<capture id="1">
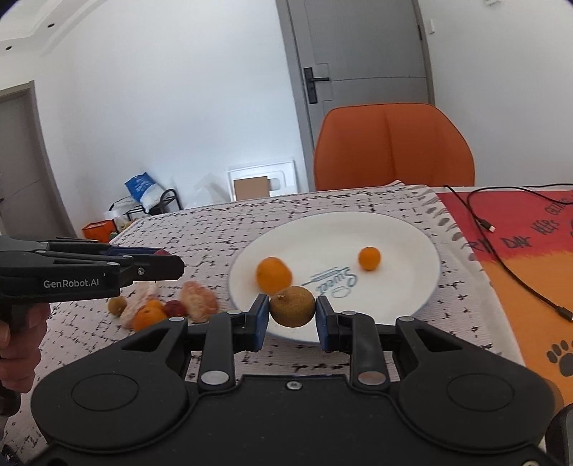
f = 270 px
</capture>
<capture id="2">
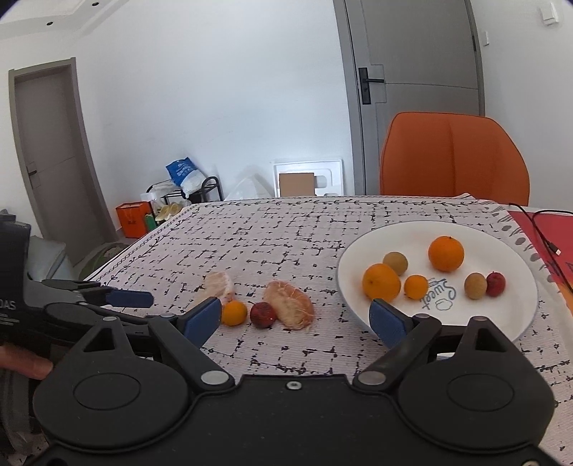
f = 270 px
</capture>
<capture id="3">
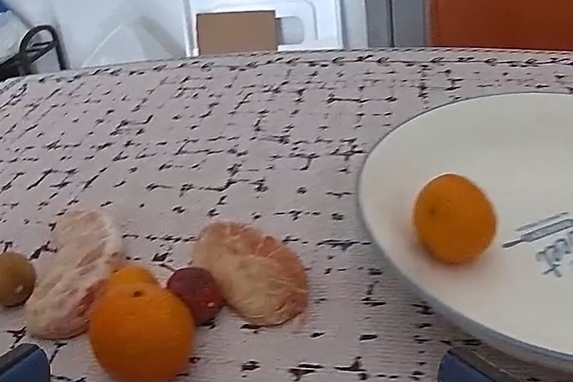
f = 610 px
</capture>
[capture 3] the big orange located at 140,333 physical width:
0.044 m.
